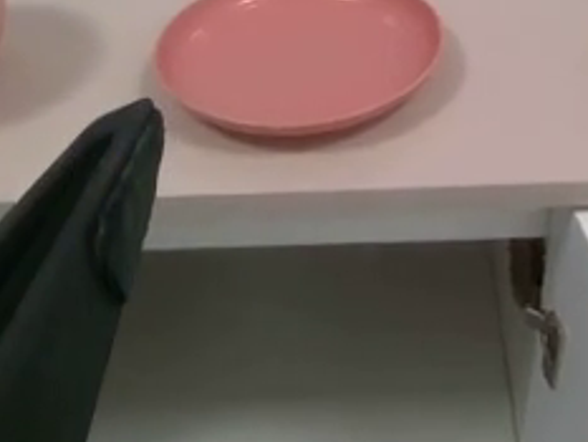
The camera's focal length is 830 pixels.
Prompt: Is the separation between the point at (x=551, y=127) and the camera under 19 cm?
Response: no

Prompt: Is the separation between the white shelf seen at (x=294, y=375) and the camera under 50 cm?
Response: no

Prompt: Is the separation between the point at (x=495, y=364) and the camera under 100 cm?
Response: yes

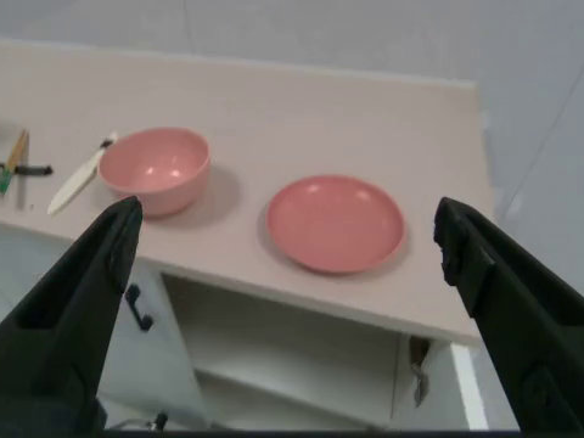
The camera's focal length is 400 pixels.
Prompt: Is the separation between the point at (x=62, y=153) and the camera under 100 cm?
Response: yes

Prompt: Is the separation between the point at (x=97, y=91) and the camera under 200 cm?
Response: yes

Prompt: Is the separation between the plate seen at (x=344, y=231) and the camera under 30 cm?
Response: no

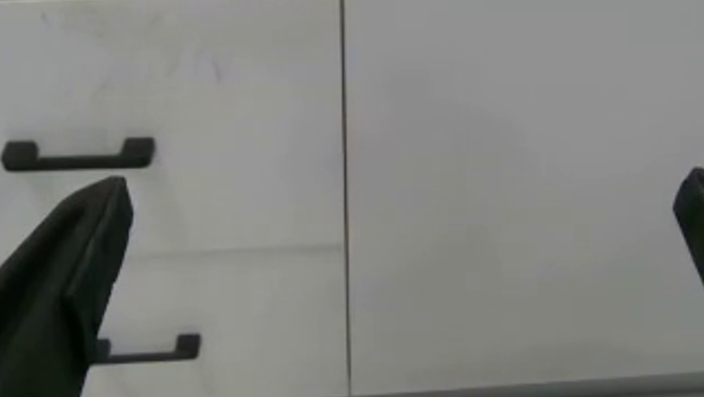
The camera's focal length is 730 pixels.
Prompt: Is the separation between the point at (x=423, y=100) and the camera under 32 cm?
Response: no

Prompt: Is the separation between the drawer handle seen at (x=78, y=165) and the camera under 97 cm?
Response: yes

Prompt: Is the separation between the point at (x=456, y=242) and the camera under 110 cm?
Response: yes

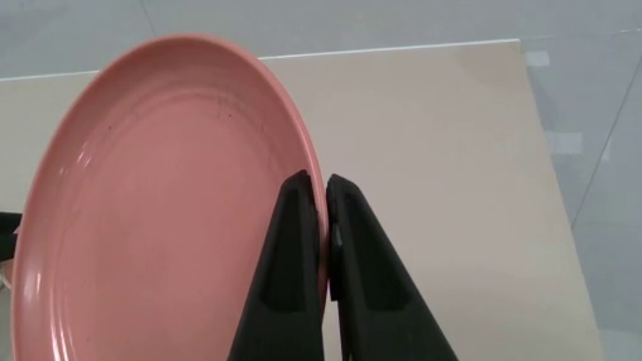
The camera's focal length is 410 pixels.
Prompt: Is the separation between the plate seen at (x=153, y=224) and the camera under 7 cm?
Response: no

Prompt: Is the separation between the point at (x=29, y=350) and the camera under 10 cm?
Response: no

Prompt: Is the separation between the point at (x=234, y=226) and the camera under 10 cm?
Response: no

